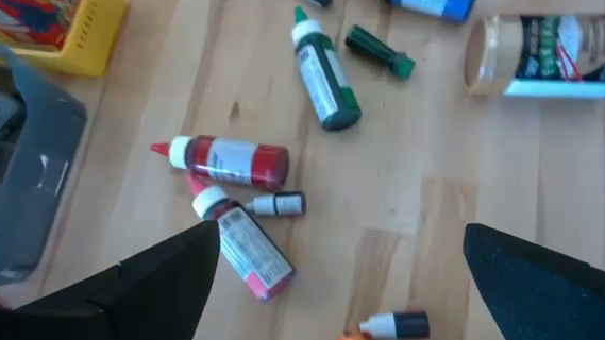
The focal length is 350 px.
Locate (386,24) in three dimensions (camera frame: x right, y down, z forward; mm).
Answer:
(77, -133, 314)

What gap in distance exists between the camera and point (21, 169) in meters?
0.284

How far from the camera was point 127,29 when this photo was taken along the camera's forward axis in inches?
14.25

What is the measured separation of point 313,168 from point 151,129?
15.9 centimetres

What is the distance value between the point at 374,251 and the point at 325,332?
0.071 m

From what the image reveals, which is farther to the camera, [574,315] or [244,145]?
[244,145]

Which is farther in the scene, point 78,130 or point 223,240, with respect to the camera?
point 78,130

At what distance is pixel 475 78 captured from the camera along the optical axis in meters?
0.256

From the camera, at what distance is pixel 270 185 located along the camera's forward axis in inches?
10.54

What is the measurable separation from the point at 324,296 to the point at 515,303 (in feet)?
0.644

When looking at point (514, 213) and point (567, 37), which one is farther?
point (514, 213)

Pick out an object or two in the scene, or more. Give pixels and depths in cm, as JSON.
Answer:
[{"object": "green bottle", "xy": [325, 80], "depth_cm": 27.2}]

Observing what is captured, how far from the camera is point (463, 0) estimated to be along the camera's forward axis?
0.907ft

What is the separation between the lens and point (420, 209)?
26.9 centimetres

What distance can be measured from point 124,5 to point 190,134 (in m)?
0.167

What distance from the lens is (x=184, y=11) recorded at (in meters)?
0.356

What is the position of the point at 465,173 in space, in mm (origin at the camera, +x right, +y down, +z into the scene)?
(130, 3, 270)

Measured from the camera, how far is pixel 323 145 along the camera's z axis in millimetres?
295
